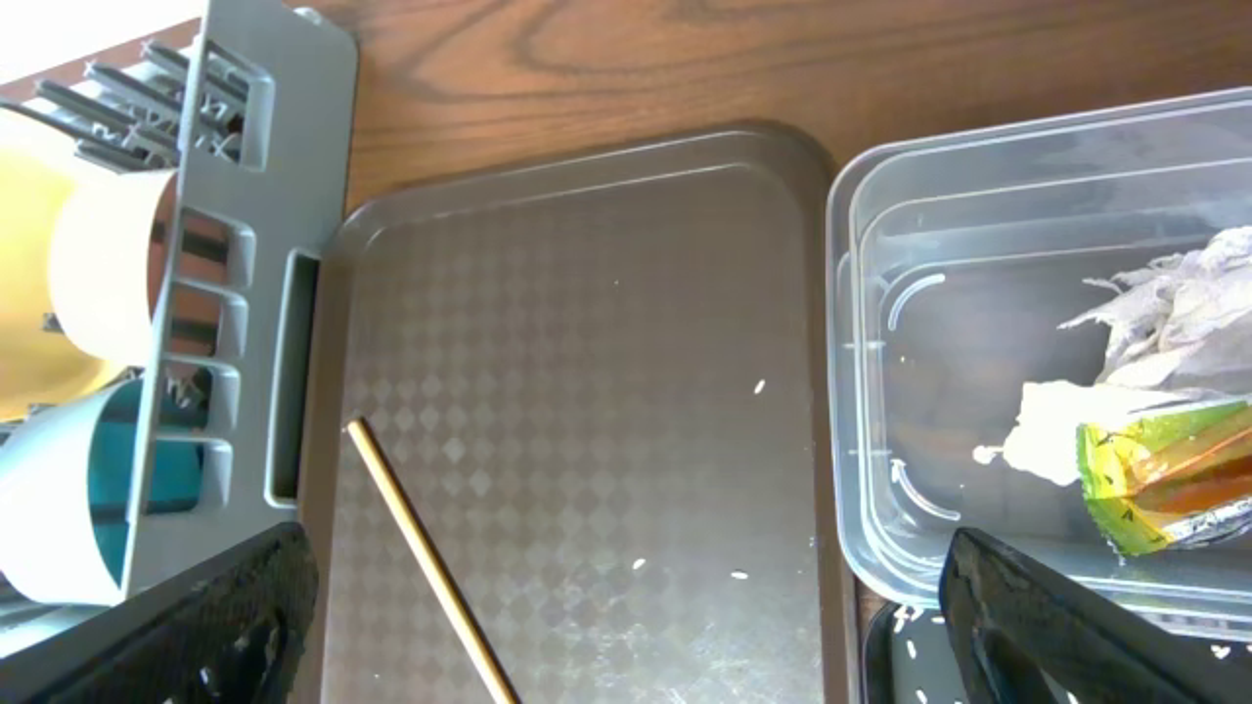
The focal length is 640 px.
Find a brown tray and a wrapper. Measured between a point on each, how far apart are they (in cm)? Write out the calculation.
Brown tray: at (585, 392), depth: about 32.3 cm
Wrapper: at (1155, 480), depth: about 21.0 cm
Difference across the image: about 19.7 cm
Depth difference = 32.3 - 21.0 = 11.3 cm
Straight-line distance = sqrt(difference across the image^2 + depth difference^2) = sqrt(19.7^2 + 11.3^2) = 22.7 cm
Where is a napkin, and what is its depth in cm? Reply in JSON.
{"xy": [1155, 311], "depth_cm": 22.2}
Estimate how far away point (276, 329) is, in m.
0.36
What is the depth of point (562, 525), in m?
0.32
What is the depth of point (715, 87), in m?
0.33
